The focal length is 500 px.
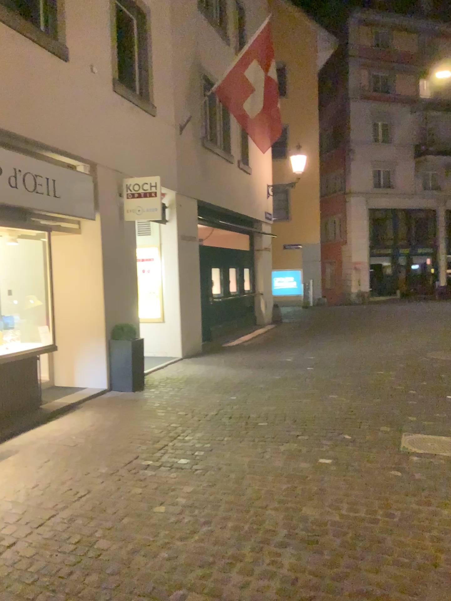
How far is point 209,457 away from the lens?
4.24 meters

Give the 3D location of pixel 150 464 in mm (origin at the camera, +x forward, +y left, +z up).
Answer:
(4160, 619, -1426)

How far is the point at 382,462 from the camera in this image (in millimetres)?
3904

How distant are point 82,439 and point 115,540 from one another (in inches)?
76.9

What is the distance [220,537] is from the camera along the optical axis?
2.95 meters

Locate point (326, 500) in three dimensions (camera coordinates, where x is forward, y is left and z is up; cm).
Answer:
(333, -68, -138)

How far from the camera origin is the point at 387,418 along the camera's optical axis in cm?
498

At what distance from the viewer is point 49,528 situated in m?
3.21

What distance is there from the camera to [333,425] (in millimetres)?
4871

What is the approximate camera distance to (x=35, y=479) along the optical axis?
397cm

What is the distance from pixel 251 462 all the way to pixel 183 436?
0.97 m

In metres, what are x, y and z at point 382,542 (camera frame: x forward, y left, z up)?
(2.79, -0.89, -1.39)

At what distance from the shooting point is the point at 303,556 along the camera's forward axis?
2707 millimetres

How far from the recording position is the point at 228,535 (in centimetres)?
297
